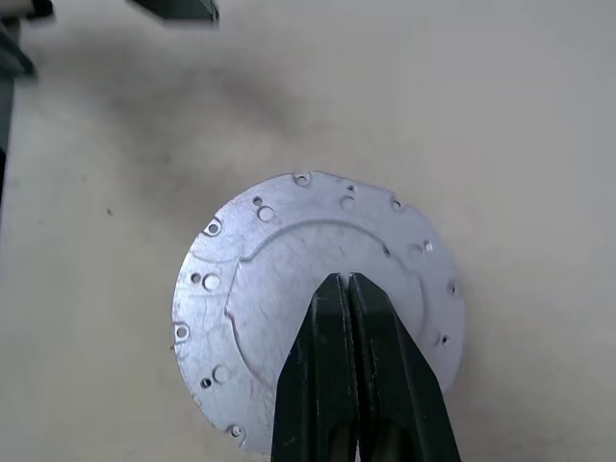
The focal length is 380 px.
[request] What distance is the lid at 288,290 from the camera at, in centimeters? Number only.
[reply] 10.2
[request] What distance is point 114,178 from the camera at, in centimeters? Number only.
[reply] 21.4
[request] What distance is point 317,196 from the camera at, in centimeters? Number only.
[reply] 11.3
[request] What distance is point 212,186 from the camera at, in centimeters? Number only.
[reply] 20.9
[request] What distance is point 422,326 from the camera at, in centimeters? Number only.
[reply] 10.4
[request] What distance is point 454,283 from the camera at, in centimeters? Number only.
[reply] 10.8
